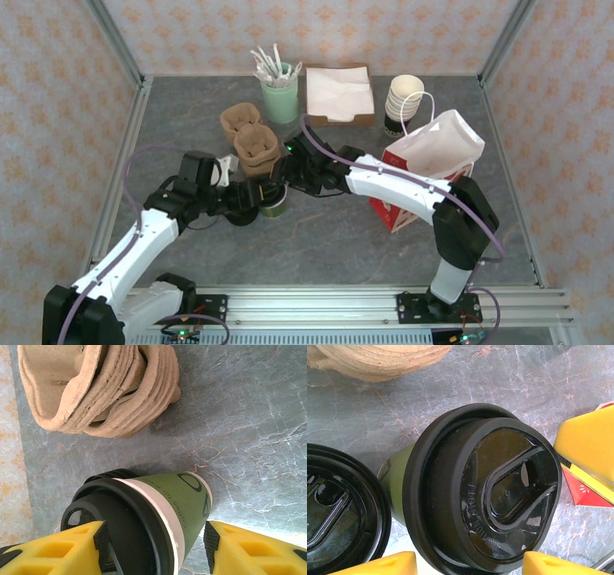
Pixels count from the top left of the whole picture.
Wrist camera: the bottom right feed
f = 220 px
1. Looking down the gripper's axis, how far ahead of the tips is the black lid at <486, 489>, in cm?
1.9 cm.
